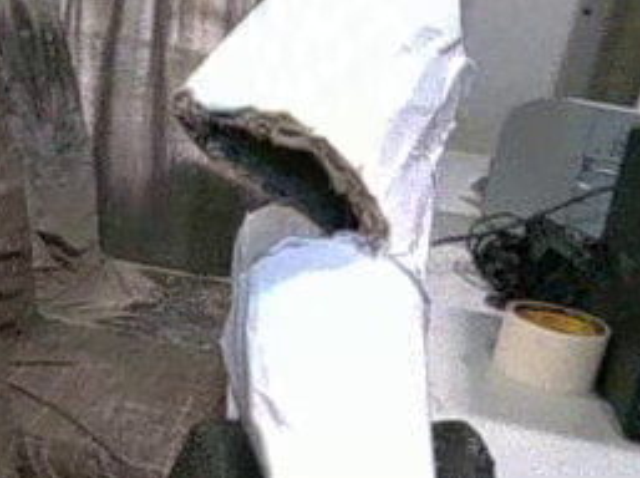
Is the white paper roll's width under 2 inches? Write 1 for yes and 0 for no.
0
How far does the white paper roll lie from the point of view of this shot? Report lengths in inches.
About 29.7 inches.
